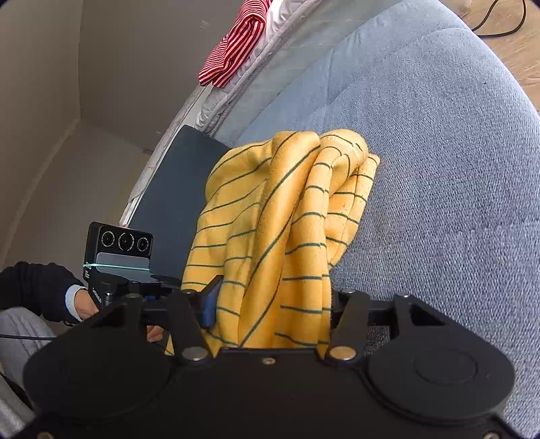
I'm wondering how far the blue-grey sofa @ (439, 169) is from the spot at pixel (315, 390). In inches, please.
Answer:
5.6 in.
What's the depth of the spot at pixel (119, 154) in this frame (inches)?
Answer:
146.2 in.
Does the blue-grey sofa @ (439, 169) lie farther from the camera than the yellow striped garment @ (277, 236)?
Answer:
Yep.
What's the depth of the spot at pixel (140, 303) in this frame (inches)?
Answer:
3.1 in.
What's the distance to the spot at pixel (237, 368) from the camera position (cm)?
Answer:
4.9 cm.
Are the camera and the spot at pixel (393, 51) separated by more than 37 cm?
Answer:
Nope.
